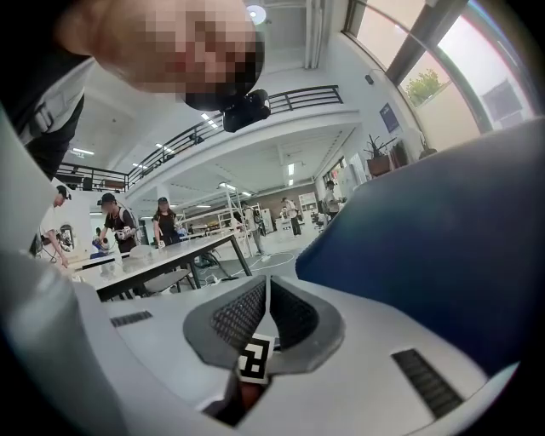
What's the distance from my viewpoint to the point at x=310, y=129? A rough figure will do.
About 2.3 m
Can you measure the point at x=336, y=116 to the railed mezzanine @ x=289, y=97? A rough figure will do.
About 1.3 m
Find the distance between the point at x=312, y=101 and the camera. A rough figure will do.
About 2.4 m
